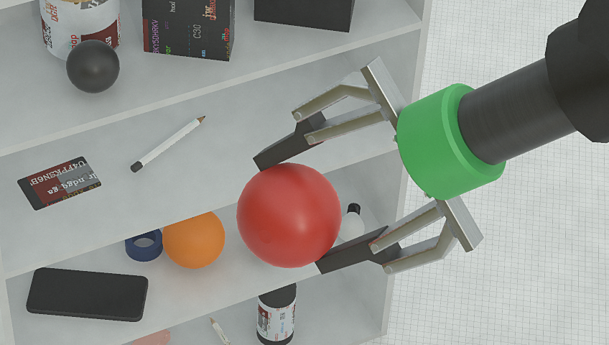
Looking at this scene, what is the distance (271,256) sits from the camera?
87.5 cm

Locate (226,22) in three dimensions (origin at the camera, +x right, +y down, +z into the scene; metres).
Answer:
(-0.083, -0.160, 1.658)

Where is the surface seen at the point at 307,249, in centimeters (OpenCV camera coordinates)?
(0.2, 4.3, 86.9)

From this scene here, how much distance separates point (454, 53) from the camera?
2.605 meters

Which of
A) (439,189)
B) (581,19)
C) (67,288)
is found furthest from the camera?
(67,288)

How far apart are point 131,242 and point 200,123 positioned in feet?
0.661

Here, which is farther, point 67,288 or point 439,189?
point 67,288

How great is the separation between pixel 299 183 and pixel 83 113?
80.5 centimetres

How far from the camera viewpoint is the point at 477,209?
2366 millimetres

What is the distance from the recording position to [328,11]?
172.2cm

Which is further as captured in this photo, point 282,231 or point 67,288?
point 67,288

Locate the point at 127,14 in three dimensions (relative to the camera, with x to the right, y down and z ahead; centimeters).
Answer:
(-20.0, -17.9, 174.7)

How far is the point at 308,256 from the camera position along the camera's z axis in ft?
2.867

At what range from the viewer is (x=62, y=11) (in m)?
1.629

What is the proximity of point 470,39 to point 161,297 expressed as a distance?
89.9 cm

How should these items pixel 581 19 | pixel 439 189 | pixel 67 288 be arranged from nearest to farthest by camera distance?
pixel 581 19 < pixel 439 189 < pixel 67 288

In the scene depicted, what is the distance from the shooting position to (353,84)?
0.828 meters

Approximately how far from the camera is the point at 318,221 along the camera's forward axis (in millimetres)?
865

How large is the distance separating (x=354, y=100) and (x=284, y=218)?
1.093 meters

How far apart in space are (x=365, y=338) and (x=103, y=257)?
1.331ft

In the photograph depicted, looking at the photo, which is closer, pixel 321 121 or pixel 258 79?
pixel 321 121

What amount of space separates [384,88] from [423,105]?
0.026 m

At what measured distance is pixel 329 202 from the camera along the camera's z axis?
2.863ft
